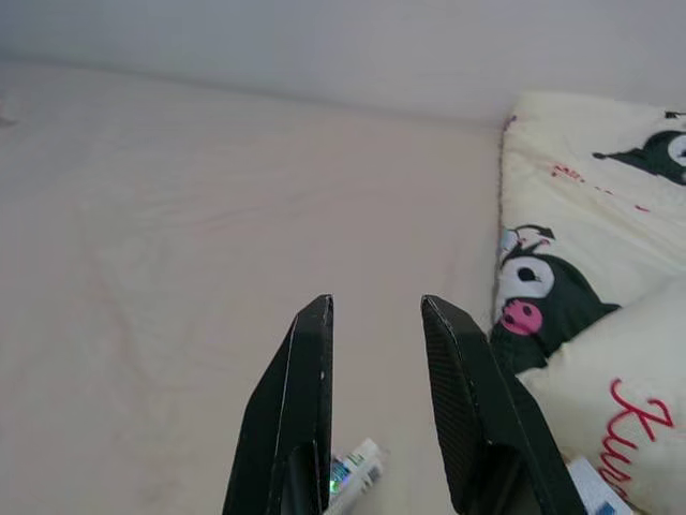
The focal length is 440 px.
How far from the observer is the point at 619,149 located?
71.2cm

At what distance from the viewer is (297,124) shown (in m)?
0.849

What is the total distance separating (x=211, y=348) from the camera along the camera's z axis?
1.551ft

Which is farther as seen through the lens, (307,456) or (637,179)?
(637,179)

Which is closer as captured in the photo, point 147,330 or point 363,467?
point 363,467

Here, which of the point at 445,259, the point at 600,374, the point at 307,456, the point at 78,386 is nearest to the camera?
the point at 307,456

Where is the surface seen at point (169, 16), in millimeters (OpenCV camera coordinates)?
(-357, -489, 906)

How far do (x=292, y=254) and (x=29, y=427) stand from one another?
32.5 cm

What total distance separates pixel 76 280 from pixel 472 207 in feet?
1.819

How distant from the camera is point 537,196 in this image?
62.3 centimetres

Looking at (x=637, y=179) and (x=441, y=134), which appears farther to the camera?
(x=441, y=134)

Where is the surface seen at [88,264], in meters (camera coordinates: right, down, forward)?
(-0.324, 0.015, 0.559)

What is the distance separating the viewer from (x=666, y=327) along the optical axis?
1.240 feet

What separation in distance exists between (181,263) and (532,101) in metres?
0.679

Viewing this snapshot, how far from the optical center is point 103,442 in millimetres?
400

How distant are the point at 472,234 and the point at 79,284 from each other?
517 mm

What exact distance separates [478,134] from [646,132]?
271mm

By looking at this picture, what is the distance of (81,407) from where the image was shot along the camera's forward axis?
42.3 cm

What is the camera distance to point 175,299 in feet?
1.708

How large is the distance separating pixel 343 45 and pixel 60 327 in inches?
27.05

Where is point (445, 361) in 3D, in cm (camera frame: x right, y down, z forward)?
(2.1, 2.2, 8.8)

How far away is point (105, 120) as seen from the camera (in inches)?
33.33

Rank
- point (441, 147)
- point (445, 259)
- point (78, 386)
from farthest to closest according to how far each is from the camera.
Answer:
1. point (441, 147)
2. point (445, 259)
3. point (78, 386)
